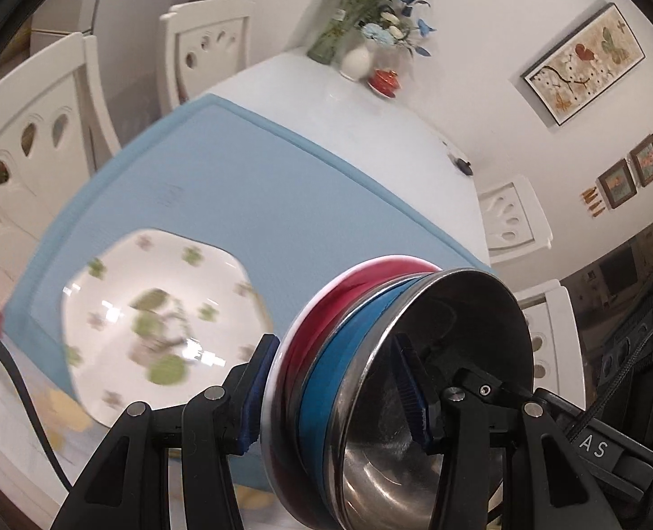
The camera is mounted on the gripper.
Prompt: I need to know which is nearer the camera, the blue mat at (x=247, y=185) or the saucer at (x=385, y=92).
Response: The blue mat, by the look of it.

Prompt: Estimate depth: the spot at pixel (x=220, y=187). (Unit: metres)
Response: Somewhere near 0.315 metres.

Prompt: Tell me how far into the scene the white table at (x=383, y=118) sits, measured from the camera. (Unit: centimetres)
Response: Depth: 66.9 centimetres.

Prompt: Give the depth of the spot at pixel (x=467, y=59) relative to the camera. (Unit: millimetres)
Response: That's 600 millimetres.

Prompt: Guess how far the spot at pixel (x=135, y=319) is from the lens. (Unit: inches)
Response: 7.5 inches or so.

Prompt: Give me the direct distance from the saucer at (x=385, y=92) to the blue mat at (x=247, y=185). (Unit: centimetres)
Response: 65.9 centimetres or so.

